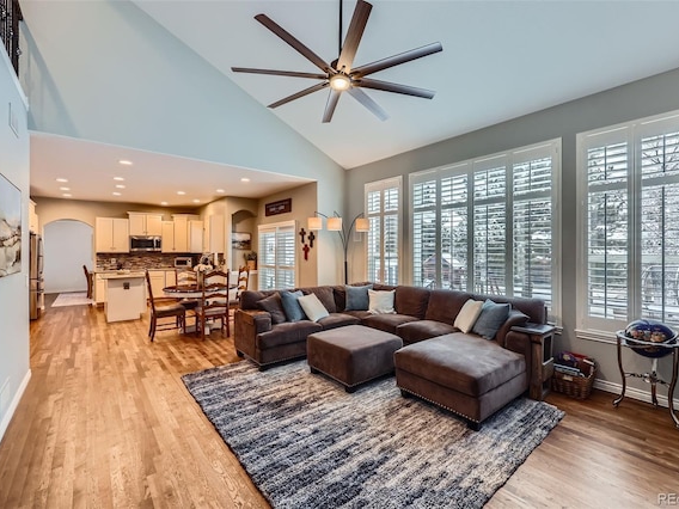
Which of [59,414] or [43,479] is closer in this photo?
[43,479]

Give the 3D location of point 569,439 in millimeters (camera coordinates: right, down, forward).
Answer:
(1795, 1438, 2458)

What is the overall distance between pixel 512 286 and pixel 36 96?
6.03m

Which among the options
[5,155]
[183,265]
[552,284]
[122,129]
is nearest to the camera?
[5,155]

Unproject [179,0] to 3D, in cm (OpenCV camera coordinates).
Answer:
(-191, -306, 401)

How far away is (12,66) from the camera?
3.08 m

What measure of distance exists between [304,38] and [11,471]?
4.68 metres

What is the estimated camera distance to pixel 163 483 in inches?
82.3

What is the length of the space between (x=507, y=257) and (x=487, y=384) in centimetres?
206

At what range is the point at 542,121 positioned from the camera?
12.5 ft

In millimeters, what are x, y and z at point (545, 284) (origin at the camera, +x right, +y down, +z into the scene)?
(2440, 361, 3741)

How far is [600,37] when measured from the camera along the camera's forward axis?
2.81m

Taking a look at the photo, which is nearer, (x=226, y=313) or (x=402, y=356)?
(x=402, y=356)

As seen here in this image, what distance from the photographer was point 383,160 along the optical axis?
19.3 ft

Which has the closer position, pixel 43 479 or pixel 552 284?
pixel 43 479

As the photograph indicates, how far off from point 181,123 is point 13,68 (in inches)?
70.3

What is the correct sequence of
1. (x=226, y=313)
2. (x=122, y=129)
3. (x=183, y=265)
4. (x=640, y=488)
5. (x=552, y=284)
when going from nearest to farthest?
(x=640, y=488)
(x=552, y=284)
(x=122, y=129)
(x=226, y=313)
(x=183, y=265)

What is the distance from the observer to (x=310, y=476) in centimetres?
209

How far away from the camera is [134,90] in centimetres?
440

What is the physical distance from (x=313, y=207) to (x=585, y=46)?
4.53 m

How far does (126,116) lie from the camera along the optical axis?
4.37m

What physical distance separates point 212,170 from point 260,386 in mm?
3672

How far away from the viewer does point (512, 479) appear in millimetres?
2024
